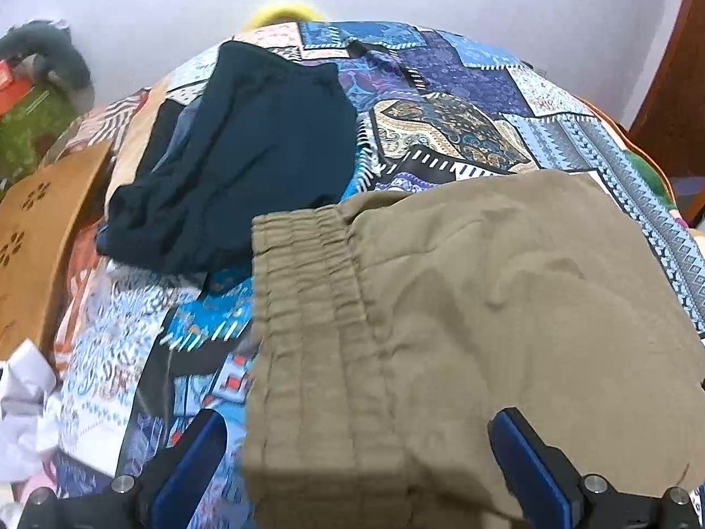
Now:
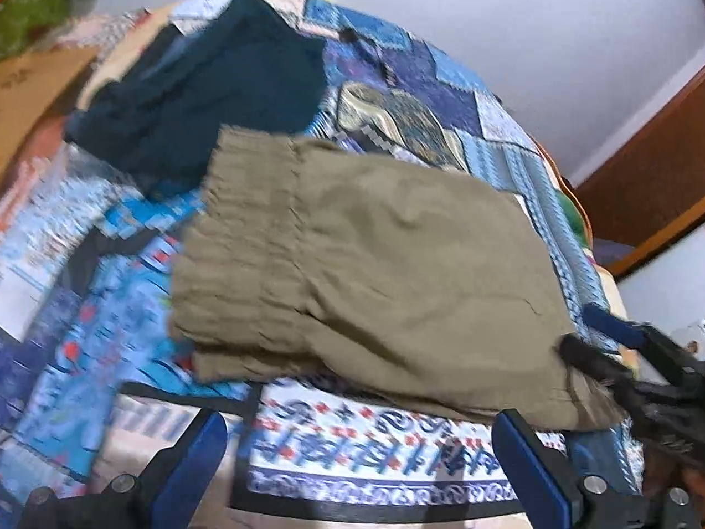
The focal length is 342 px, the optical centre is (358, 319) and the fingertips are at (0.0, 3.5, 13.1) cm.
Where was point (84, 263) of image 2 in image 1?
[160, 387]
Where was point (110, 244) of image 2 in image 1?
[180, 361]
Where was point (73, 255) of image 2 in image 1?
[142, 381]
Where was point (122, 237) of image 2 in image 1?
[189, 351]
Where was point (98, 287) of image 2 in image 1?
[180, 412]
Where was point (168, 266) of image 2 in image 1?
[241, 395]
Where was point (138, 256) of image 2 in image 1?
[210, 377]
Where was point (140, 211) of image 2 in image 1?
[201, 314]
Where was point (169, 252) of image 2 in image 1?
[239, 375]
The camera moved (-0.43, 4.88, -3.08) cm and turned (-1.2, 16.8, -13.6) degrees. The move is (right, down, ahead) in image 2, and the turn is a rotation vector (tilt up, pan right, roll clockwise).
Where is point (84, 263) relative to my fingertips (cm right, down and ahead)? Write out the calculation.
Same point in image 1: (160, 387)
Lens distortion: too large to triangulate
Depth by eye ≈ 21.4 cm
Right of the camera ≈ -22.9 cm
Down from the camera ≈ -4.7 cm
Offset = (right, down, depth) − fingertips = (-22.9, -4.7, 21.4) − (0.0, 3.5, 13.1) = (-22.9, -8.2, 8.3) cm
Between the fingers? no
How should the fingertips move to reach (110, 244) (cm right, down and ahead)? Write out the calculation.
Same point in image 1: (180, 361)
Lens distortion: too large to triangulate
Depth by eye ≈ 22.6 cm
Right of the camera ≈ -20.9 cm
Down from the camera ≈ -6.3 cm
Offset = (right, down, depth) − fingertips = (-20.9, -6.3, 22.6) − (0.0, 3.5, 13.1) = (-20.9, -9.8, 9.5) cm
Between the fingers? no
